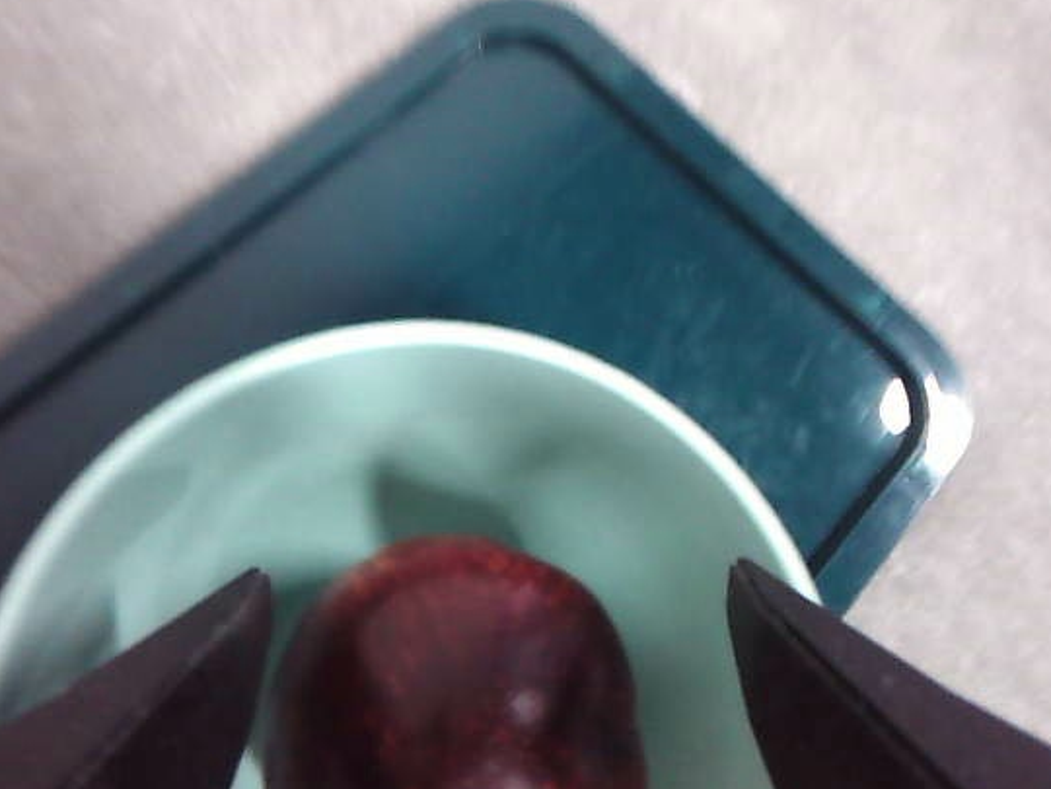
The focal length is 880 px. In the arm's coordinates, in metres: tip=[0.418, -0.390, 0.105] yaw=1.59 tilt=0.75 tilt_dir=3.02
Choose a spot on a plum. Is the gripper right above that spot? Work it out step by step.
Plum: pixel (460, 698)
Going straight down, the gripper lands at: (505, 595)
Gap right in the picture ≈ -0.007 m
Gap up in the picture ≈ -0.014 m
Picture right, in the arm's axes = (cos(yaw), sin(yaw)) = (cos(1.59), sin(1.59)) = (-0.019, 1.000)
Picture up, in the arm's axes = (-sin(yaw), cos(yaw)) = (-1.000, -0.019)
Move = gap right * picture right + gap up * picture up = -0.007 * (-0.019, 1.000) + (-0.014) * (-1.000, -0.019) = (0.014, -0.007) m
Goal = tip + move = (0.418, -0.390) + (0.014, -0.007) = (0.432, -0.397) m
Distance to move = sqrt(0.014^2 + (-0.007)^2) = 0.016 m
Lined up (within 0.02 m)? 0.016 < 0.02, so yes
